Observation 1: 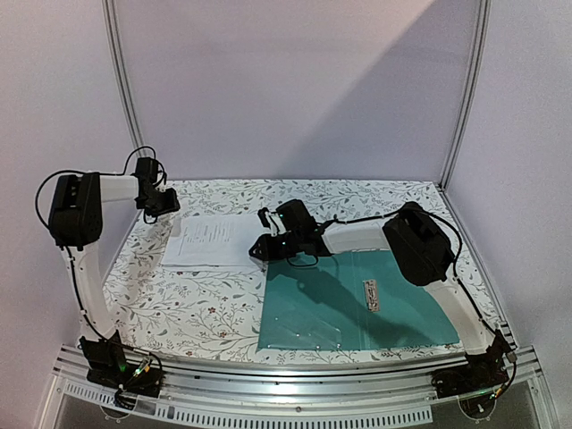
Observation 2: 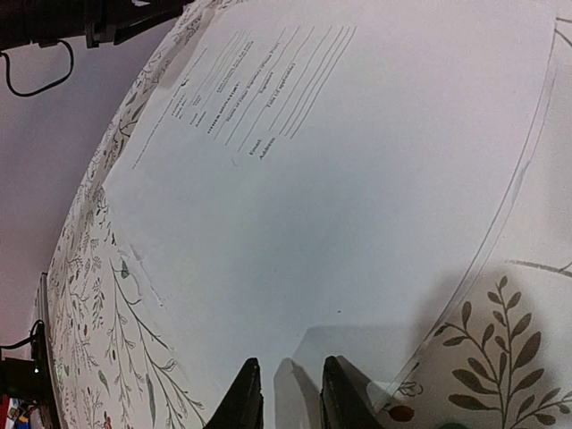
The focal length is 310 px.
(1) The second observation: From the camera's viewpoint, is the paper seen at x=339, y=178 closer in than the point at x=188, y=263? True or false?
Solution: true
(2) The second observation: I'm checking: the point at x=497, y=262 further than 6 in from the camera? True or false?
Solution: false
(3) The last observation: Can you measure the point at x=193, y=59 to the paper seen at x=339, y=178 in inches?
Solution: 8 in
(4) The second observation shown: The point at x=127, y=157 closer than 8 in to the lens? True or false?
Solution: false
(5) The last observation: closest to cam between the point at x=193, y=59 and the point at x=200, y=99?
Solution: the point at x=200, y=99
